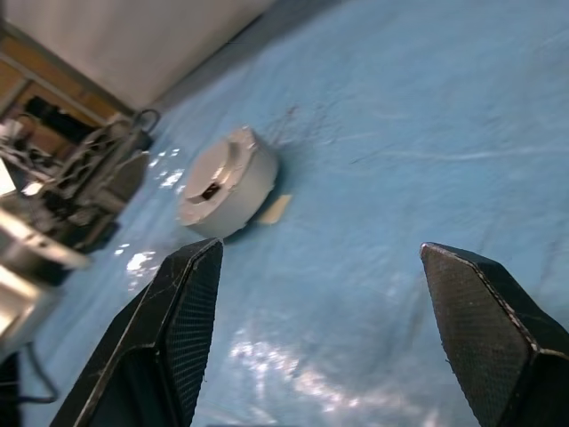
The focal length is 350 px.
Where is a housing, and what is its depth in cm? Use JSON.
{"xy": [226, 183], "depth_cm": 26.0}
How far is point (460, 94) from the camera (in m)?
0.192
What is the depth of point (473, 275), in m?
0.076
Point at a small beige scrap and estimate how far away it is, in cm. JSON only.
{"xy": [275, 209], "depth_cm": 26.0}
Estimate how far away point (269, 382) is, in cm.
18.0
